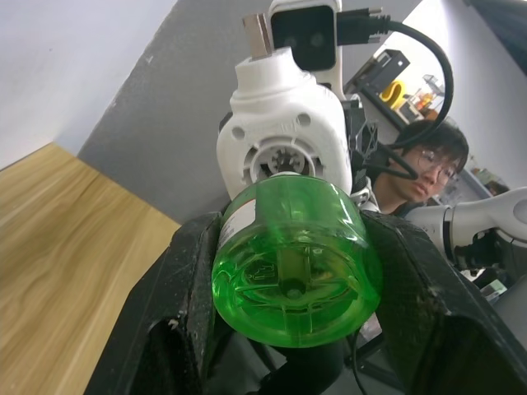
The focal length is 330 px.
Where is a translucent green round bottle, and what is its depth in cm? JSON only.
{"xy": [297, 276], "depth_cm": 7.9}
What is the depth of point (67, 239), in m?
0.426
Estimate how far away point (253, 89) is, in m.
0.123
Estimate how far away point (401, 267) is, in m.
0.070
